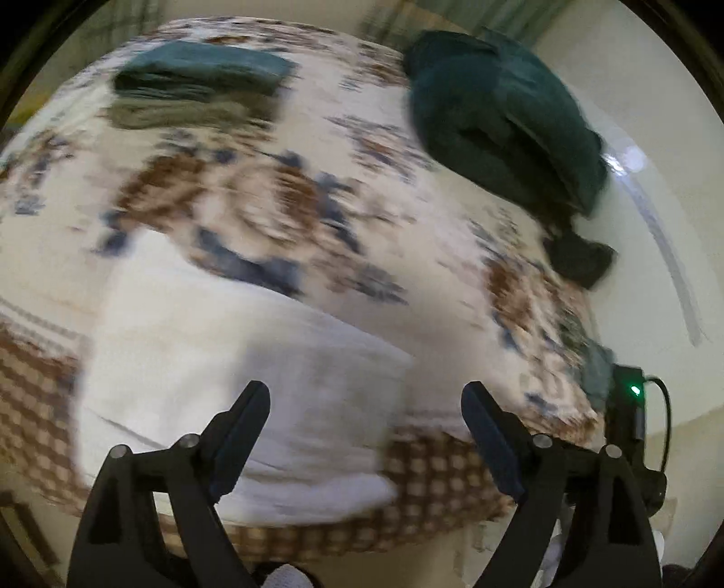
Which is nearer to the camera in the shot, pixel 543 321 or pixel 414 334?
pixel 414 334

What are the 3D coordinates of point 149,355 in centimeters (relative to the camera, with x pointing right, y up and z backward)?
(-21.9, -5.1, -21.3)

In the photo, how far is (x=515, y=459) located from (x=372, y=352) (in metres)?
0.238

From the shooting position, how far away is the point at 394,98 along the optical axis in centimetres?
60.7

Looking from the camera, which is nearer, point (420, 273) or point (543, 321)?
point (420, 273)

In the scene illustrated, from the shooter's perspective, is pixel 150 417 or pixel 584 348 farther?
pixel 584 348

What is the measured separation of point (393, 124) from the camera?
53.8 centimetres

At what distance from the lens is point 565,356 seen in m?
0.472

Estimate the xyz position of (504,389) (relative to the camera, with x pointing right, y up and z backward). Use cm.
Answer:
(20.8, -12.8, -36.9)

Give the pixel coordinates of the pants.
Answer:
(235,385)

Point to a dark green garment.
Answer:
(502, 113)

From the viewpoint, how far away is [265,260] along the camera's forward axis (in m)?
0.300

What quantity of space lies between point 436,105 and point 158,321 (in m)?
0.606

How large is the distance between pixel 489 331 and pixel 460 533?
0.996ft

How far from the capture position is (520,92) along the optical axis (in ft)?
1.311

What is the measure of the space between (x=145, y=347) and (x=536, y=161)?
749 millimetres

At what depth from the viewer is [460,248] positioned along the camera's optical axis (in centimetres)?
44.3

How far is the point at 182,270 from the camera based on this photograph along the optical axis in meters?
0.254

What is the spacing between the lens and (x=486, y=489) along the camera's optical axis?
0.291 metres
